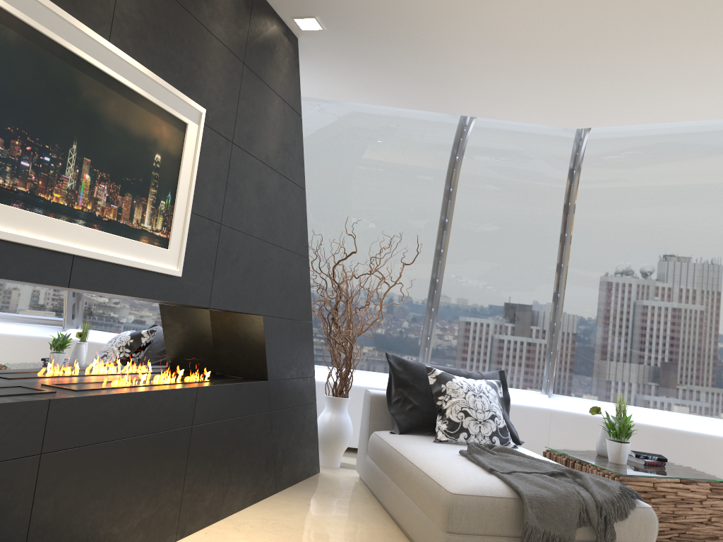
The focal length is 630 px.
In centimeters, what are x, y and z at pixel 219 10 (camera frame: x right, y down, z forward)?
(-69, -127, 306)

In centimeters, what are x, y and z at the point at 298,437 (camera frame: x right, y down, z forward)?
(-45, 118, 445)

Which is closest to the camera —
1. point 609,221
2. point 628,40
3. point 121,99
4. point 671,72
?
point 121,99

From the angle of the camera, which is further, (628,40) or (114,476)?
(628,40)

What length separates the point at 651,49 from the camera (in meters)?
3.53

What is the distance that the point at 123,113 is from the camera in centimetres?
247

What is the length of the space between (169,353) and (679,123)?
4.45 metres

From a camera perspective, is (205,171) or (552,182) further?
(552,182)

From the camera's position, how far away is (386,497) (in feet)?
13.1

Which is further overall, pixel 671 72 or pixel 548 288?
pixel 548 288

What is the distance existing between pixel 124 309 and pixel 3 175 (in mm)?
1268

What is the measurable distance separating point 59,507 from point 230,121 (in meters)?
1.94

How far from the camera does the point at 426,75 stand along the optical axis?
13.9 feet

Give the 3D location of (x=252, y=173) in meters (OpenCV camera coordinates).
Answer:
(-0.61, -0.55, 3.51)

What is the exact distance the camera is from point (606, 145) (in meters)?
5.68

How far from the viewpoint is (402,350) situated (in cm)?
639

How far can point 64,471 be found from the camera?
234cm

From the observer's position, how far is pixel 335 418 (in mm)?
5139

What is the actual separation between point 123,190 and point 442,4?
1.95m

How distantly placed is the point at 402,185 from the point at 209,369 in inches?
123

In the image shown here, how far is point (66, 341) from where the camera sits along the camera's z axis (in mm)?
2787

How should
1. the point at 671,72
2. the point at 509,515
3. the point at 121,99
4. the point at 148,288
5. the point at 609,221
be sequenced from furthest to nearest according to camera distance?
the point at 609,221, the point at 671,72, the point at 509,515, the point at 148,288, the point at 121,99

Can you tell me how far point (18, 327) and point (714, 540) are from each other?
4.43 m
